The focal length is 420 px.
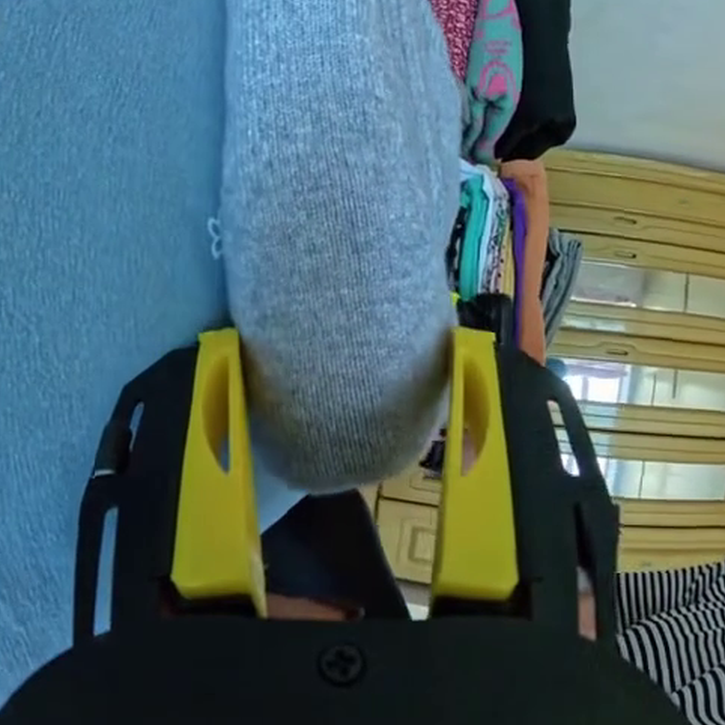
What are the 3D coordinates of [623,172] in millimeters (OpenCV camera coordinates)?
(1153, -814, 1536)

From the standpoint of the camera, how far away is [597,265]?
5.330ft

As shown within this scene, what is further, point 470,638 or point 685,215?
point 685,215

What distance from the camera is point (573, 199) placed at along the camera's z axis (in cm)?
159.8

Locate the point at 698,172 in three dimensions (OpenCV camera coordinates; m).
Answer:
(1.542, -0.836, 1.445)

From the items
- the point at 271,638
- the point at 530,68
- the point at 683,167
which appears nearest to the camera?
the point at 271,638

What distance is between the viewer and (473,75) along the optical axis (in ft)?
2.222

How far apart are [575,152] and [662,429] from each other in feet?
4.140

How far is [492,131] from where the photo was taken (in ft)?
2.656

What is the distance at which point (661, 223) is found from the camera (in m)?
1.499

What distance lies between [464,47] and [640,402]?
157.8 cm

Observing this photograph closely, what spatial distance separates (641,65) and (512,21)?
2.488 feet

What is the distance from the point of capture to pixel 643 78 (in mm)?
1053

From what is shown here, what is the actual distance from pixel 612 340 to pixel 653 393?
30.4 centimetres

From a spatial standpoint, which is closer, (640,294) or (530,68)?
(530,68)

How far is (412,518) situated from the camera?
1.798m

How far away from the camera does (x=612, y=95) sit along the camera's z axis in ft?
3.946

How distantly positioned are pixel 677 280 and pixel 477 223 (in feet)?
4.704

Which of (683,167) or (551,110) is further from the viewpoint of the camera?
(683,167)

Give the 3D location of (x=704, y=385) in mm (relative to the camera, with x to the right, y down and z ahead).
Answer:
(1517, 117, 1520)

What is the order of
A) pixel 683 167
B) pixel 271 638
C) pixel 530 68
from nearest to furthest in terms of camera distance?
pixel 271 638 < pixel 530 68 < pixel 683 167

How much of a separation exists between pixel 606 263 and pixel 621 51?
2.876 ft

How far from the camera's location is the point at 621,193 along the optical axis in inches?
60.65
